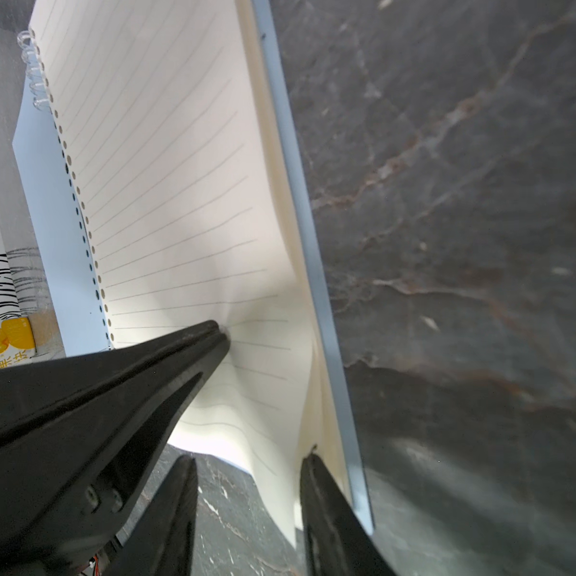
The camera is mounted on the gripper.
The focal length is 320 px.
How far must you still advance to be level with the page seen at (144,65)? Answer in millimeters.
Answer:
around 87 millimeters
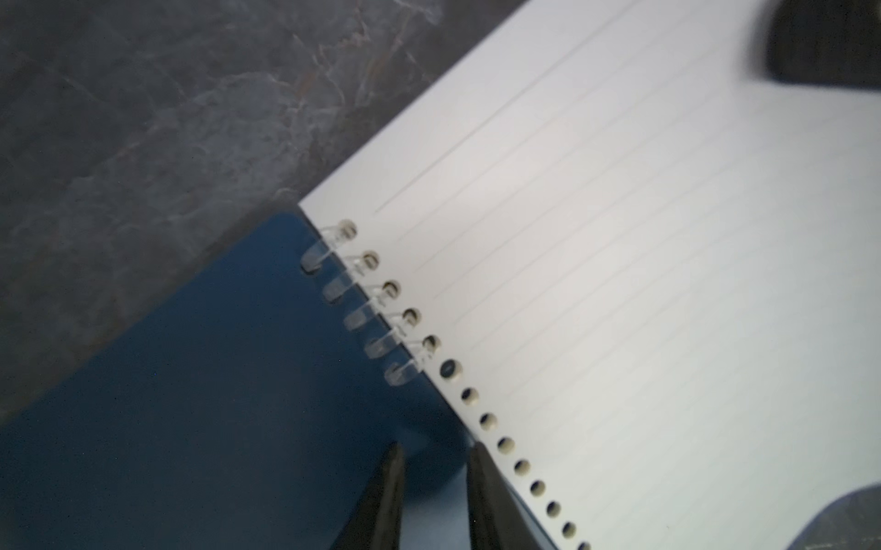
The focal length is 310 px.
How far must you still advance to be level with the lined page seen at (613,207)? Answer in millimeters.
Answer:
around 30 millimeters
